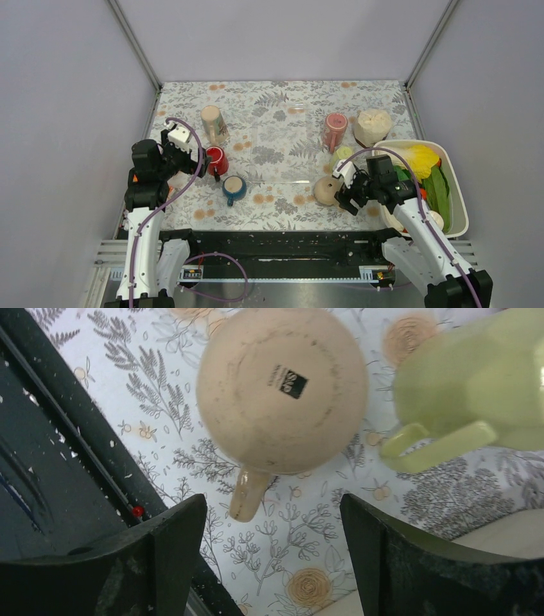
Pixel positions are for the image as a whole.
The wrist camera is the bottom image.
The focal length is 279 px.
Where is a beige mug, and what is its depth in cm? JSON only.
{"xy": [283, 391], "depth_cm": 12.9}
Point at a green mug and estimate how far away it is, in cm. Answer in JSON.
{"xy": [475, 391], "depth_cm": 14.0}
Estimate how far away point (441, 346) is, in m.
0.17
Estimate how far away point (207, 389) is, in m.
0.14
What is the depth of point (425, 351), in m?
0.19
